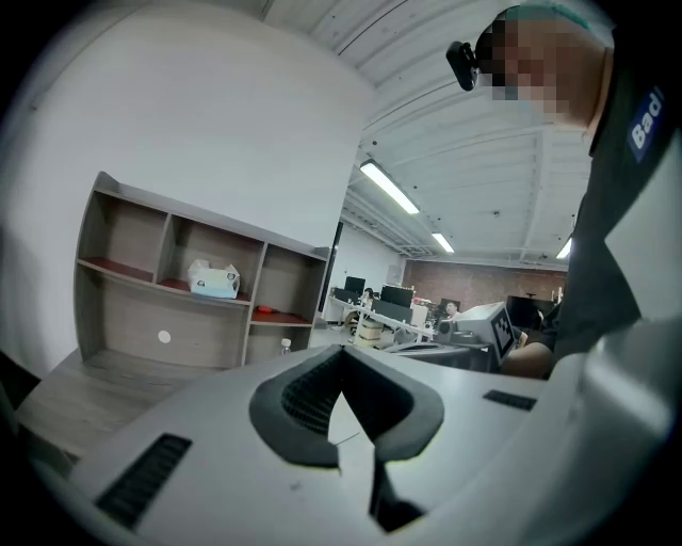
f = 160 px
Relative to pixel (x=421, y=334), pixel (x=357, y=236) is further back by 230 cm.
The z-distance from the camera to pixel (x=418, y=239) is 454 cm.
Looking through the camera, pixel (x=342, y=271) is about 416 cm away.
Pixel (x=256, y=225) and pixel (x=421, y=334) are 239 cm apart.
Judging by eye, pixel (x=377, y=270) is 498 cm from the camera.
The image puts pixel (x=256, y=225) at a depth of 59 cm.
